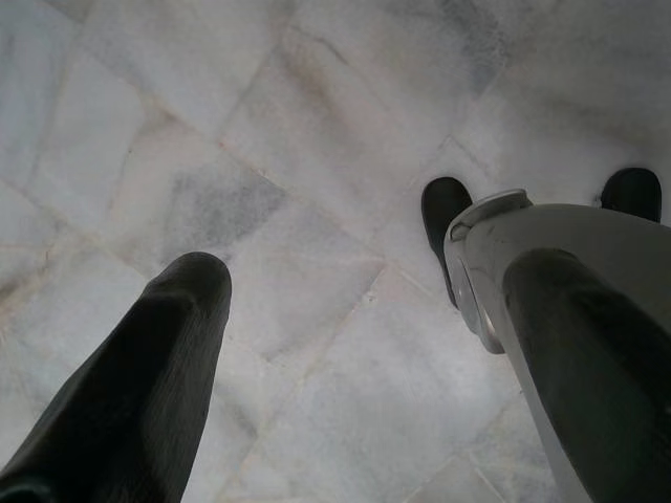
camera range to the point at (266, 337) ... 25 in
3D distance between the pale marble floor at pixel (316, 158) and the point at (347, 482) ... 19 in
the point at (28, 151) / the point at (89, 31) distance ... 8 in
